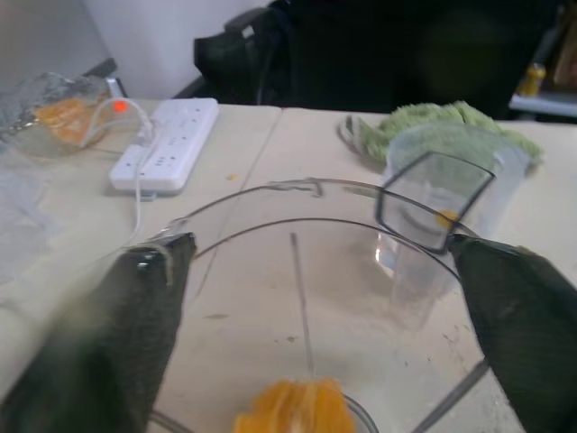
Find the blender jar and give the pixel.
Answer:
(306, 217)

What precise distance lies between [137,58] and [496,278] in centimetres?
93.0

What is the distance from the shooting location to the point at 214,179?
1.353 ft

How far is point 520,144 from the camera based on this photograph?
14.21 inches

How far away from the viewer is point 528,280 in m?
0.07

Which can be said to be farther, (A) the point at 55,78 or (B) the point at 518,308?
(A) the point at 55,78

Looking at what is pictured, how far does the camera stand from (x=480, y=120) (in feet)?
1.33

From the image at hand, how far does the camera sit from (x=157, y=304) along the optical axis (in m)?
0.07

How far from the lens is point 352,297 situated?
0.29 meters

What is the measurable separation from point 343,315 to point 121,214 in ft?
0.85

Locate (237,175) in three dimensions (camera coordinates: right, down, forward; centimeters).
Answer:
(-5.6, -4.8, 41.4)

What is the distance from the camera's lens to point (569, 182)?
1.182 feet

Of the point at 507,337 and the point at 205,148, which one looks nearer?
the point at 507,337

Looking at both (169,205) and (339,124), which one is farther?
(339,124)

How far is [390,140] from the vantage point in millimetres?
397

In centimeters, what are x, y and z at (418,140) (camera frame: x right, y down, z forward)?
(10.7, -6.1, 28.4)

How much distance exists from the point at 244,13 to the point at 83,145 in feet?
2.38

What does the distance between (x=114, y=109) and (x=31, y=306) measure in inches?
11.54
